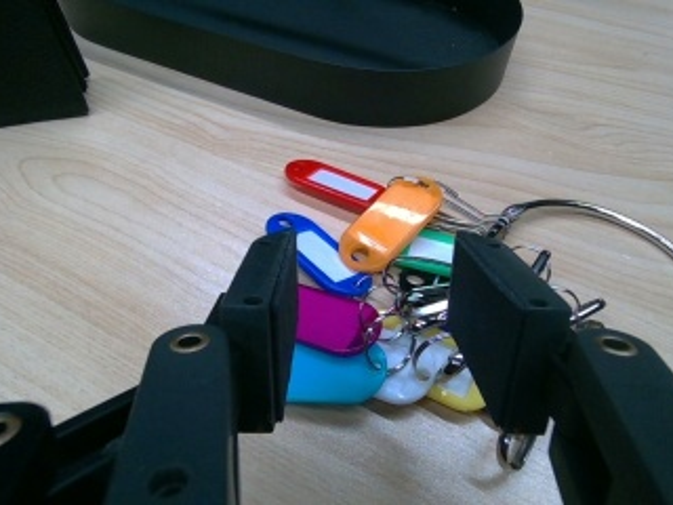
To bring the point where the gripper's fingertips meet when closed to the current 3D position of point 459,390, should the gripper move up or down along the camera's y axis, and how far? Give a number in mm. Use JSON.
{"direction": "down", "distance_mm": 33}

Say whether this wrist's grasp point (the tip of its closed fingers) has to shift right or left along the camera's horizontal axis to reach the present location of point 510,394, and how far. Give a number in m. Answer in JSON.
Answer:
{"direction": "right", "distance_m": 0.020}

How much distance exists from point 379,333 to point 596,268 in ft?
0.304

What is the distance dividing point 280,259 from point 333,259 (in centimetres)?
7.5

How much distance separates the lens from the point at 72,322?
0.495ft

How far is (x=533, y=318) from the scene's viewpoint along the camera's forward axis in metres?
0.070

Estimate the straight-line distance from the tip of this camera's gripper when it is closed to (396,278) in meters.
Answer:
0.048

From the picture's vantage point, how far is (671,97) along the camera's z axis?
24.8cm

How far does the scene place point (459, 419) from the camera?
13.3 cm

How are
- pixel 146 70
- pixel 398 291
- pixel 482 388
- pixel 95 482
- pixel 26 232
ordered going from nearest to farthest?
pixel 95 482 < pixel 482 388 < pixel 398 291 < pixel 26 232 < pixel 146 70

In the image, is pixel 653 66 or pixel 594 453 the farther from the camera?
pixel 653 66

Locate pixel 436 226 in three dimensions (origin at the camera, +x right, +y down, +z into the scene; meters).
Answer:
(0.038, -0.010, 0.176)

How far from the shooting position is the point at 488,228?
0.173 meters

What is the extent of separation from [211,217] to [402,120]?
0.103 metres

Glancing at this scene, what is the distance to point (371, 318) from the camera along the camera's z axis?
0.455ft

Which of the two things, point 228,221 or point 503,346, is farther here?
point 228,221

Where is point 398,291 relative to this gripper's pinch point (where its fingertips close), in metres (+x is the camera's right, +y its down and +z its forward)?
(0.011, 0.006, 0.039)

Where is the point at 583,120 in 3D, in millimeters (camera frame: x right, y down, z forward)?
(126, -67, 231)

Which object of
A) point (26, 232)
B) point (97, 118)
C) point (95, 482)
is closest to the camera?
point (95, 482)

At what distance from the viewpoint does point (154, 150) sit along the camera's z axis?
0.207 metres

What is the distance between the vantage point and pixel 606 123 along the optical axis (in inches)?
9.09

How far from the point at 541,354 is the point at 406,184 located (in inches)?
4.40

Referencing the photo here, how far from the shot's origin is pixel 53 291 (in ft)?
0.520

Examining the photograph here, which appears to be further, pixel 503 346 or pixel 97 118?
pixel 97 118

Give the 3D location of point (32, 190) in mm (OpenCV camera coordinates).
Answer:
(-126, -26, 189)

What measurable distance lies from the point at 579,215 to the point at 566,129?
0.062 metres

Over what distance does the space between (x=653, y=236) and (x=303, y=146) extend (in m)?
0.151
